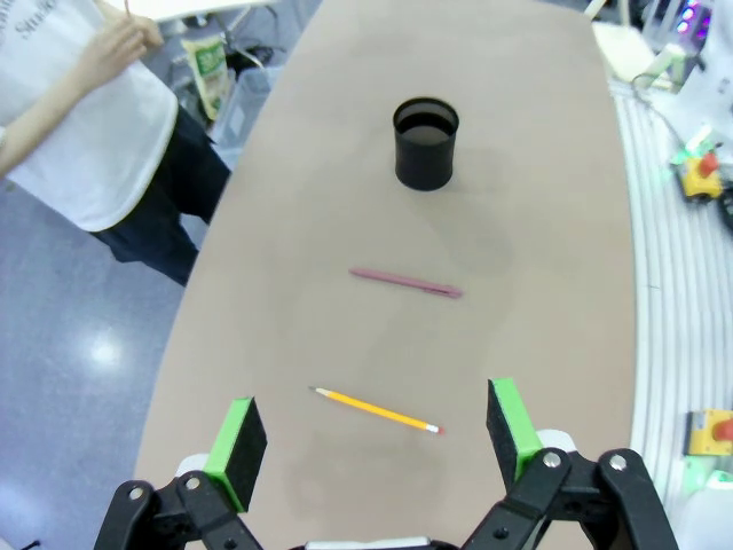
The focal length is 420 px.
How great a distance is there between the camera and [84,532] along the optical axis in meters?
1.234

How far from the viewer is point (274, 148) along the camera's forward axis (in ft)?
2.016

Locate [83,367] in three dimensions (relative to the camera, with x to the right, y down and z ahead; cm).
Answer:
(-127.1, 36.8, 151.6)

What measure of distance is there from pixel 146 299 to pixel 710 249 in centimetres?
191.1

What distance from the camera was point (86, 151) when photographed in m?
0.547

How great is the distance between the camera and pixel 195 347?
1.667ft

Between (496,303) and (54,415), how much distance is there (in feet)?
6.357

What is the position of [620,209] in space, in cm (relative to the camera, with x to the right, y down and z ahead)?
(36.7, -11.0, 52.6)

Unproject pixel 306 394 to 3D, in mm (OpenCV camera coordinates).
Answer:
(-74, 130, 475)

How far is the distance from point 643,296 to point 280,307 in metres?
0.592

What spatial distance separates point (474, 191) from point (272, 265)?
0.294 m

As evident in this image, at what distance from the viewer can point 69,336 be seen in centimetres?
157.7

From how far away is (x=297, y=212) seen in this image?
0.567m

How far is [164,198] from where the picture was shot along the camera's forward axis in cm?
77.6

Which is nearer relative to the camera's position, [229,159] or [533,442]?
[533,442]

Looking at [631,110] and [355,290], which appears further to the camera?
[631,110]

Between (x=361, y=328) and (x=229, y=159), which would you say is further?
(x=229, y=159)

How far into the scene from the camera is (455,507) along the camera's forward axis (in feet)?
1.353

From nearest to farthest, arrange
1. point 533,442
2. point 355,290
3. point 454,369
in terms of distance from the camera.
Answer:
1. point 533,442
2. point 454,369
3. point 355,290

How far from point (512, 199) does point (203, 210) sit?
748 mm

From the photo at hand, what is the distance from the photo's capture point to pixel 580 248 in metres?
0.510

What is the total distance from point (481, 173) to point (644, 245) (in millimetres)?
359

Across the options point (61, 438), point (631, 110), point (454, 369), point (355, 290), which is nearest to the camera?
point (454, 369)
